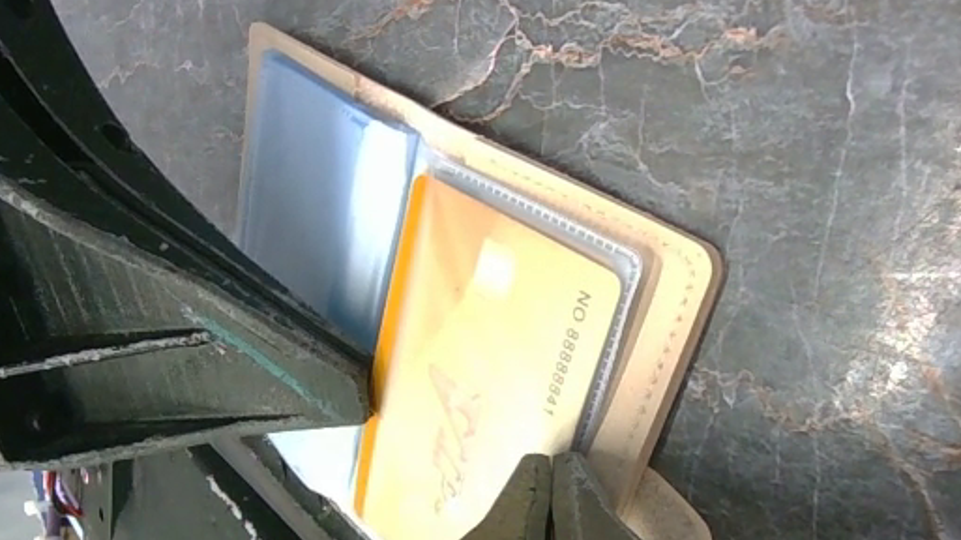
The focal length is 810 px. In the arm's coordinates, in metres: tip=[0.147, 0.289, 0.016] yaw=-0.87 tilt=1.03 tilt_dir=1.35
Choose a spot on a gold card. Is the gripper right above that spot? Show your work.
Gold card: at (501, 299)
Spot straight below the gripper: (583, 463)
Error right in the picture ≈ -0.014 m
Error up in the picture ≈ 0.031 m
Picture right, in the arm's axes = (cos(yaw), sin(yaw)) = (cos(-0.87), sin(-0.87)) = (0.645, -0.764)
Picture up, in the arm's axes = (-sin(yaw), cos(yaw)) = (0.764, 0.645)
Move = error right × picture right + error up × picture up = -0.014 × (0.645, -0.764) + 0.031 × (0.764, 0.645) = (0.015, 0.031) m
Goal = tip + move = (0.147, 0.289) + (0.015, 0.031) = (0.162, 0.320) m
Distance to move = √(0.015² + 0.031²) = 0.034 m
Lined up (within 0.02 m)? 0.034 ≥ 0.02, so no
